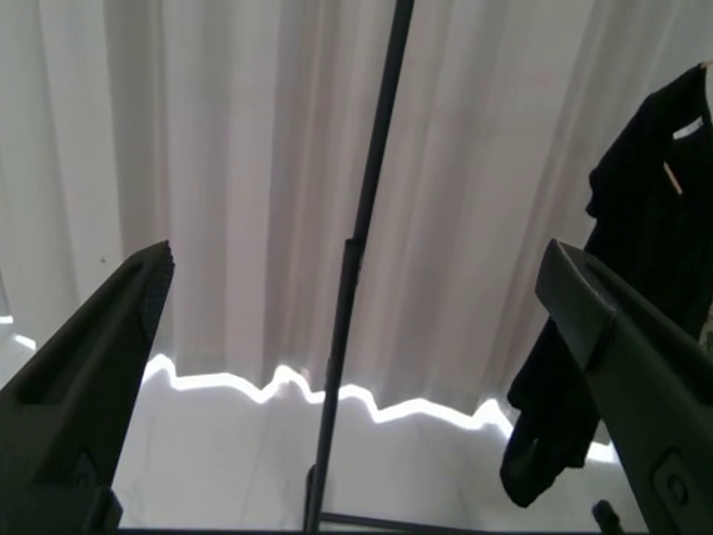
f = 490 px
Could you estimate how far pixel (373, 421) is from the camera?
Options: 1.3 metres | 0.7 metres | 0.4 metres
1.3 metres

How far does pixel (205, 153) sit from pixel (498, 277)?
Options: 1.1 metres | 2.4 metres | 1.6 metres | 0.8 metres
0.8 metres

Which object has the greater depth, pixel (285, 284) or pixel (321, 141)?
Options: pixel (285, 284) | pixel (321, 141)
pixel (285, 284)

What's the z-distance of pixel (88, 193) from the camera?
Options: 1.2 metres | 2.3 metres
1.2 metres

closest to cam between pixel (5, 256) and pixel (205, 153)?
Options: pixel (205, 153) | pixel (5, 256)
pixel (205, 153)

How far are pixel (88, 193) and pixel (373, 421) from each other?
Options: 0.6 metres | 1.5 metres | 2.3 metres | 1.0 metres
1.0 metres

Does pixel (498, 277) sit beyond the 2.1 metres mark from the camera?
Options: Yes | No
No

